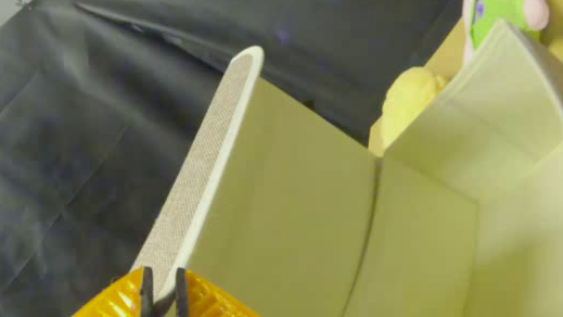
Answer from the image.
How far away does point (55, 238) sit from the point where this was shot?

68.6 cm.

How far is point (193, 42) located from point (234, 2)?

22.3 cm.

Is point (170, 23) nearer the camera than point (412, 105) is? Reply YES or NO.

NO.

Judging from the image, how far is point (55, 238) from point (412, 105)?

80.4 cm.

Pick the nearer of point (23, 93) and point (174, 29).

Point (23, 93).

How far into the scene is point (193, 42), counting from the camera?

104.0 cm.

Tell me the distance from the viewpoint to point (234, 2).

90.0 cm.

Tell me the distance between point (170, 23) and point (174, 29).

2.7 cm.

